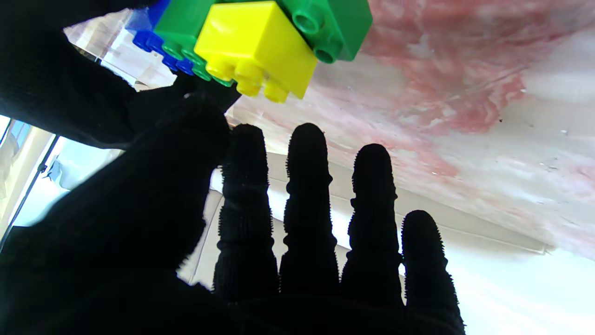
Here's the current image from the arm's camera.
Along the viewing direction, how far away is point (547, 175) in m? 0.163 metres
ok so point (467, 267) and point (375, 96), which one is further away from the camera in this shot point (467, 267)
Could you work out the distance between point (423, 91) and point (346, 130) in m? 0.128 metres
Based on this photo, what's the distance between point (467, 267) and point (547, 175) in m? 0.233 metres
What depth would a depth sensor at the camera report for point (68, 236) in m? 0.048 metres
